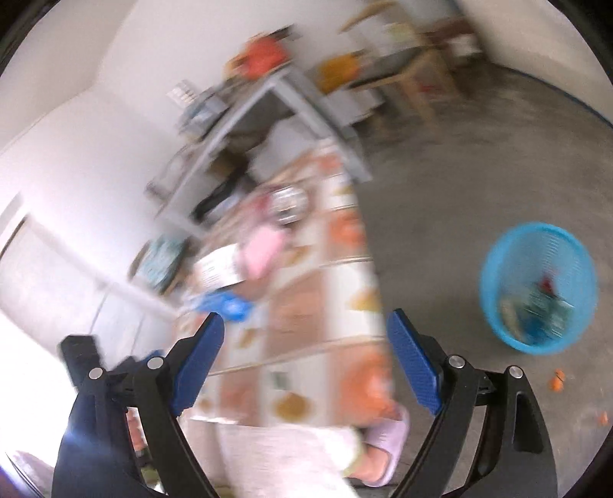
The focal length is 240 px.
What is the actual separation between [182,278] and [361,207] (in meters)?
1.24

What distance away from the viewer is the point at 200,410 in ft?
0.91

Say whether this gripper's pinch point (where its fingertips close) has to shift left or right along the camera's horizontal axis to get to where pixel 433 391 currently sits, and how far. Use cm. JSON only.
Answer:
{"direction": "right", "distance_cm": 4.3}

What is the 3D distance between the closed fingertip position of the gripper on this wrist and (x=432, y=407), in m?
0.08

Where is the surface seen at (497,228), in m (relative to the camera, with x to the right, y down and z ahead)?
(0.584, -0.073, 0.530)

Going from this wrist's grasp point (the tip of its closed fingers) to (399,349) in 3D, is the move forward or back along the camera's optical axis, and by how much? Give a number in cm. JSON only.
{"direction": "back", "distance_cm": 3.6}

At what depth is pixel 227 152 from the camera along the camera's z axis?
79.92 inches

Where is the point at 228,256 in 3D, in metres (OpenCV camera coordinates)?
(-0.133, 0.005, 0.408)

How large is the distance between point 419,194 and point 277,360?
0.86 meters

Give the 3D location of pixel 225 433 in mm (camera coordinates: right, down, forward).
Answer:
(-96, 224, 217)

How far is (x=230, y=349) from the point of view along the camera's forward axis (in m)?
0.31

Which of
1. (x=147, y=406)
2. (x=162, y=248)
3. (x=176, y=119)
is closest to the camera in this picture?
(x=147, y=406)

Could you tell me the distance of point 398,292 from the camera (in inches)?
27.82

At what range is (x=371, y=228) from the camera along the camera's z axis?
95.3 centimetres

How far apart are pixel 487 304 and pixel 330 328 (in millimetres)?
316

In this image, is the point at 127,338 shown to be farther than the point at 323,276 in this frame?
Yes

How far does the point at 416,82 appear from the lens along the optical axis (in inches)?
39.08

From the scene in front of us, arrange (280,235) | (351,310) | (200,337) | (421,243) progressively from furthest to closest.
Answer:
(421,243) → (280,235) → (351,310) → (200,337)

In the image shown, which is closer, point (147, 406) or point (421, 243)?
point (147, 406)

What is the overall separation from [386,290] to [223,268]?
547 mm

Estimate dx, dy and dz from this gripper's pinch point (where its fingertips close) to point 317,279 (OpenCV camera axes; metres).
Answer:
(0.015, -0.007, 0.132)

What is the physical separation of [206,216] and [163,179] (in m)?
0.42

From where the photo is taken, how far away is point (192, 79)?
5.572ft

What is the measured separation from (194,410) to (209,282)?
24.2 cm

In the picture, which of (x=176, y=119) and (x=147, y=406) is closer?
(x=147, y=406)

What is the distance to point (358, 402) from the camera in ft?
0.52

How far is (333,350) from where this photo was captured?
7.73 inches
